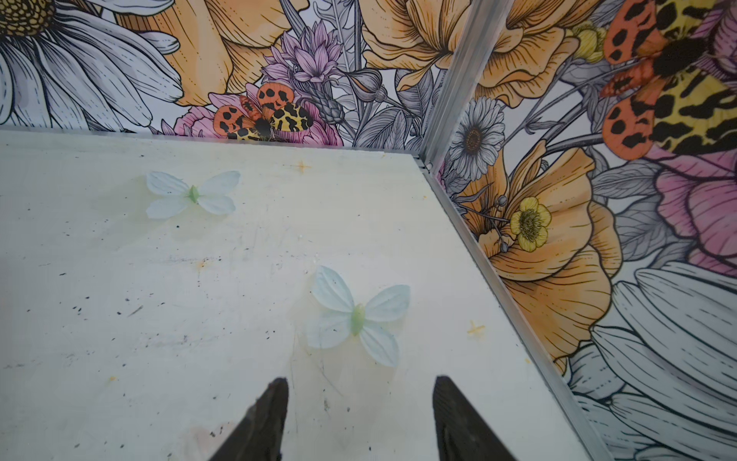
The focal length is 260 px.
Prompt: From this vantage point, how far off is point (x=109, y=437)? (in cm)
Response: 16.4 centimeters

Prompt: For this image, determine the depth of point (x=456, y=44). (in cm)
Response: 40.9 centimeters

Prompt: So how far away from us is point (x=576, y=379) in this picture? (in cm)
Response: 28.4 centimeters

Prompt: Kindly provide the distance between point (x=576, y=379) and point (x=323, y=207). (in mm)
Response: 344 millimeters

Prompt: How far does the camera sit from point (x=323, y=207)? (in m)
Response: 0.333 meters

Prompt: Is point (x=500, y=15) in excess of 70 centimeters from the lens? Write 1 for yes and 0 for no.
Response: 0

